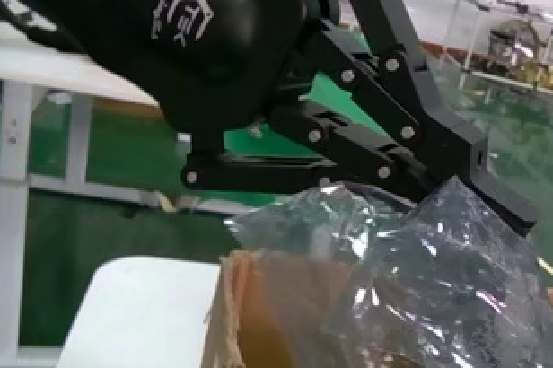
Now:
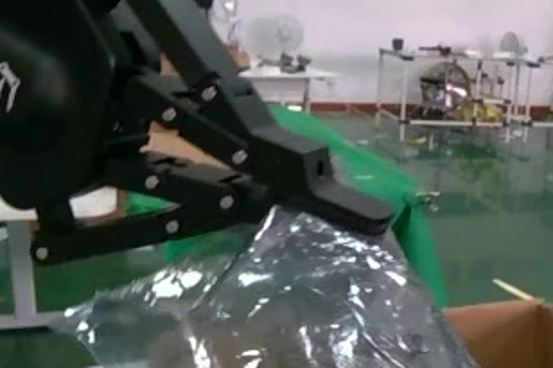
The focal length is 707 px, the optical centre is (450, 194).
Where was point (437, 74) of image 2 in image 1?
[508, 30]
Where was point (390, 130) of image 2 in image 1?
[450, 75]
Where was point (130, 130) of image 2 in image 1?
[300, 78]
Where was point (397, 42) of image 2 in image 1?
out of view
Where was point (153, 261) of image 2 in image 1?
hidden
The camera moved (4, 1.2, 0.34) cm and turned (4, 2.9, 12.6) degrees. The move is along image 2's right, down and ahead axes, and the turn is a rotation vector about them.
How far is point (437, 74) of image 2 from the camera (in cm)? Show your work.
In image 1: (508, 30)
Lens distortion: small
Without the rotation = (508, 30) rotated by (-4, -2.9, -12.6) degrees = (441, 76)
Disparity in x = 441 - 437 = 4 px, too small to triangulate
Depth ≈ 618.2 cm
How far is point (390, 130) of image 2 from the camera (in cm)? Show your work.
In image 1: (450, 75)
Lens distortion: small
Without the rotation = (450, 75) rotated by (-4, -2.9, -12.6) degrees = (394, 131)
Disparity in x = 394 - 390 = 4 px, too small to triangulate
Depth ≈ 594.8 cm
